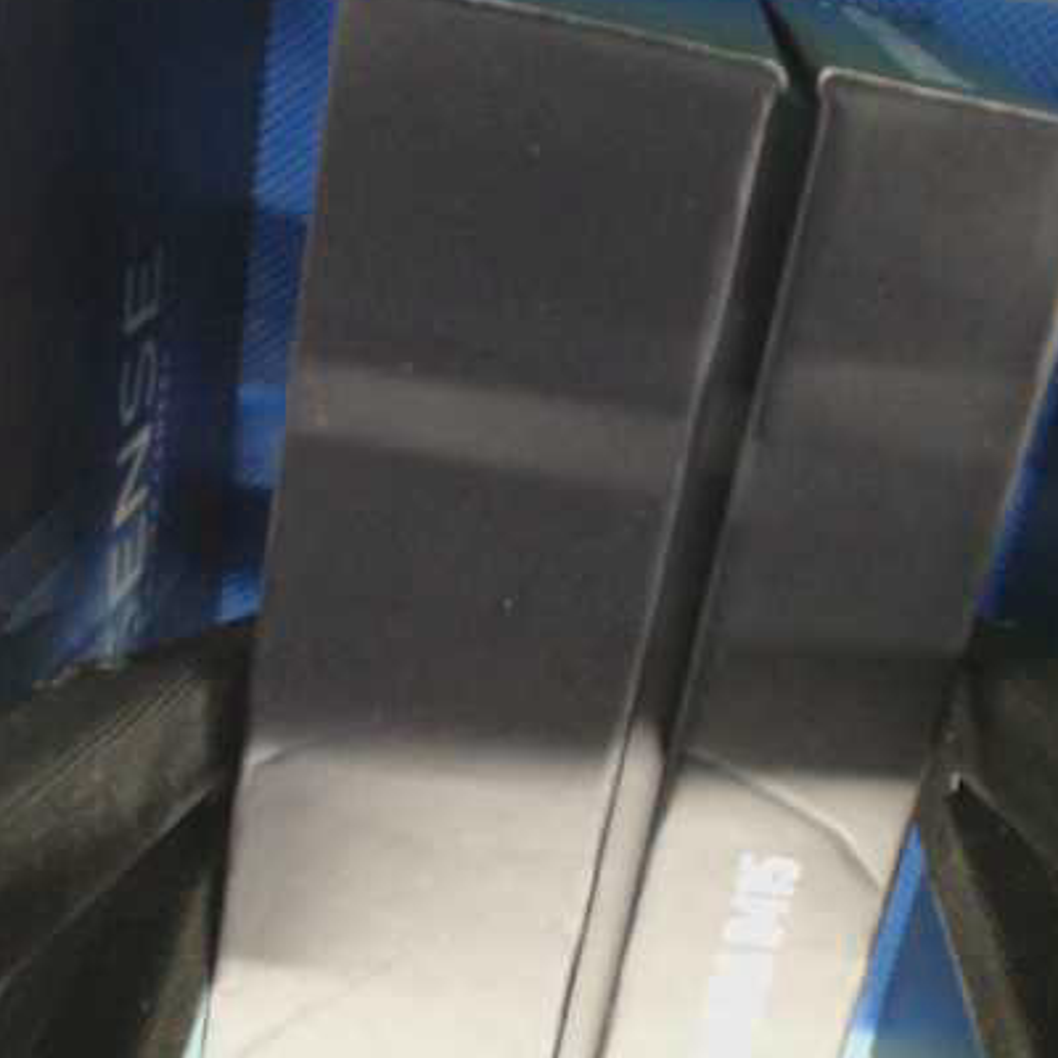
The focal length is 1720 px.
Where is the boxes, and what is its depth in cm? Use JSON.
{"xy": [654, 580], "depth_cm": 12.9}
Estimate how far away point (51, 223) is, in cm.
14.0
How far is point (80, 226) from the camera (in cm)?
14.8
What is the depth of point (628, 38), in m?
0.115
